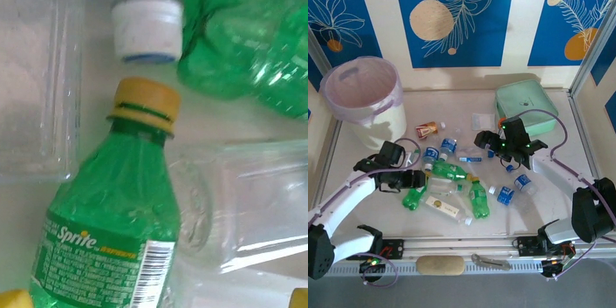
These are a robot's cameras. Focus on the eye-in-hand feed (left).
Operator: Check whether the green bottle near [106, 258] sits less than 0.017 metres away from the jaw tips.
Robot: No.
